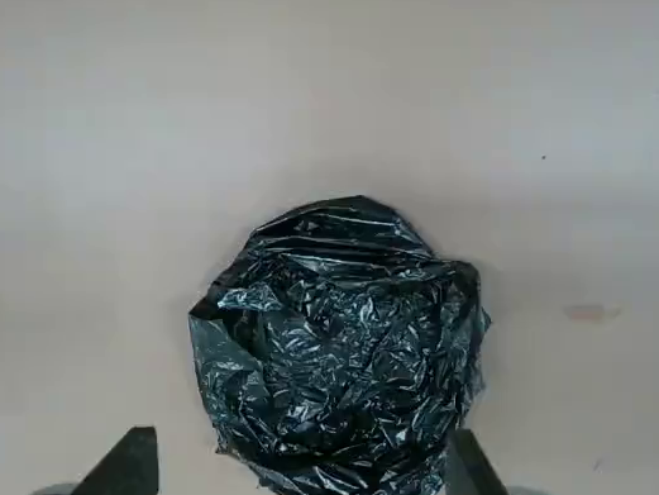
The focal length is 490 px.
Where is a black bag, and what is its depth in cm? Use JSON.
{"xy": [335, 337], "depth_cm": 57.0}
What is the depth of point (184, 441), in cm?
61.8
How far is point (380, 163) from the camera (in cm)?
54.8
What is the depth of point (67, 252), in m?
0.568
